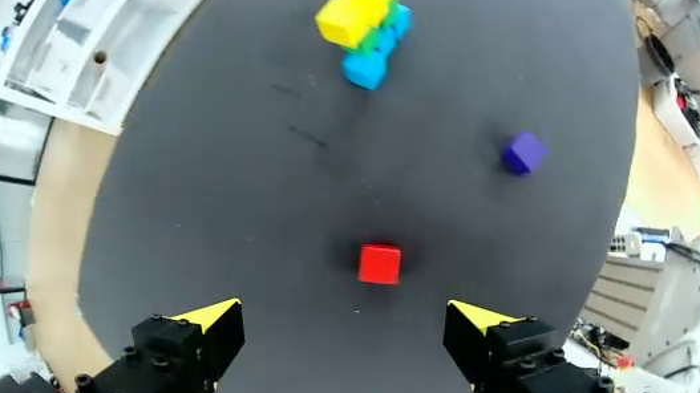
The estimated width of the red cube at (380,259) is three centimetres.
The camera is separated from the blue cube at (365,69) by twenty-four centimetres.
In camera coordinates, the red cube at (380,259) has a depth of twenty-three centimetres.
